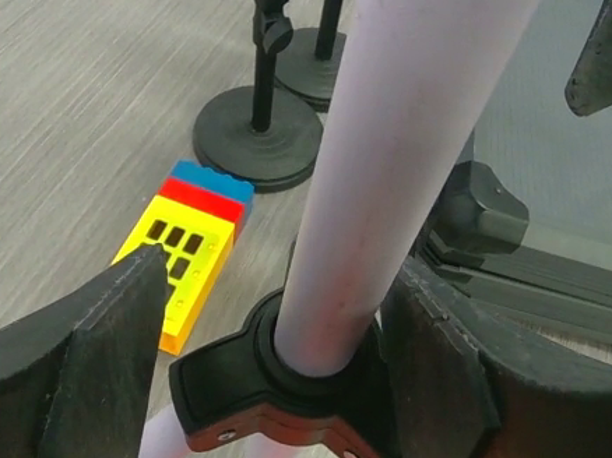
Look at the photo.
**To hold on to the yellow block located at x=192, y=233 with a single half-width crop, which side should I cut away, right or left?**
Right

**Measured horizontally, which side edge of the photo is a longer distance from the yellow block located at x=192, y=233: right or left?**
Right

